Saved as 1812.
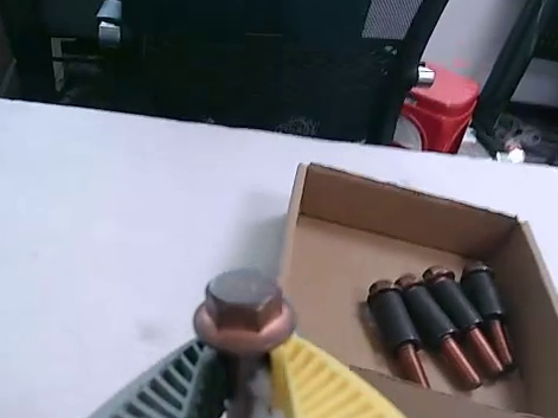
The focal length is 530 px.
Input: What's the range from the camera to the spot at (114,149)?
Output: 40.0 centimeters
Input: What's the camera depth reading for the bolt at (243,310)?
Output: 10.7 centimeters
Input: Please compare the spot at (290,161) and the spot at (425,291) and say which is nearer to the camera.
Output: the spot at (425,291)
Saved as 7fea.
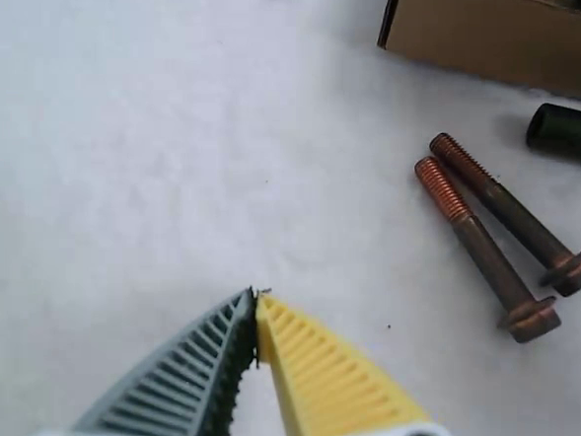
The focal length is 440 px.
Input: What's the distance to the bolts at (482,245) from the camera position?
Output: 16.0 centimeters
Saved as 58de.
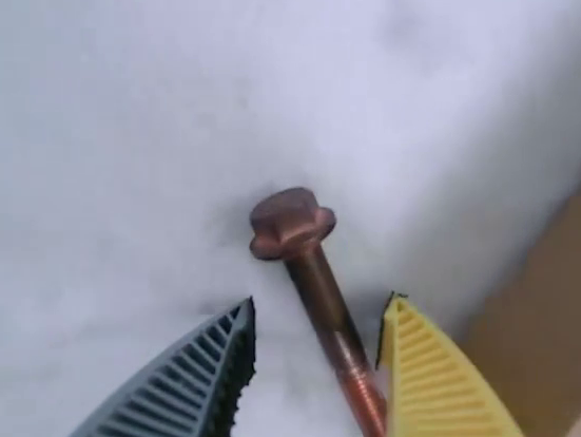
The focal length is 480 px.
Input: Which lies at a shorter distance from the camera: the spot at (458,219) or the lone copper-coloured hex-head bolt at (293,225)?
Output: the lone copper-coloured hex-head bolt at (293,225)
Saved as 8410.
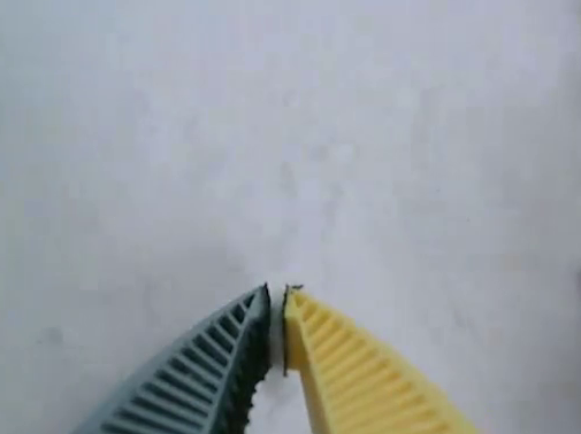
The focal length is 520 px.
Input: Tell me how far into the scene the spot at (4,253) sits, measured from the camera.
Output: 16.0 centimeters
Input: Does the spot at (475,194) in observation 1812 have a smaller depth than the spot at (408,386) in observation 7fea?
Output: no
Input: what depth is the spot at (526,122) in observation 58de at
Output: 13.2 centimeters
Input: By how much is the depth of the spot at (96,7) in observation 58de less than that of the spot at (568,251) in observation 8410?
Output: 4.8 centimeters
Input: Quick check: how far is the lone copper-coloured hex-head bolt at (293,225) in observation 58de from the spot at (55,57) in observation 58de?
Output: 7.0 centimeters
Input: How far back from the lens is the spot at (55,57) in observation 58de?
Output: 11.5 centimeters
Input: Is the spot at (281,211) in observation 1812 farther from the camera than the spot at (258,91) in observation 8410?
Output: yes
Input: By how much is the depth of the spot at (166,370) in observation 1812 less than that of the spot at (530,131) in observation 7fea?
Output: 7.5 centimeters
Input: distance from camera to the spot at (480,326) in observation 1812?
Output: 31.5 centimeters
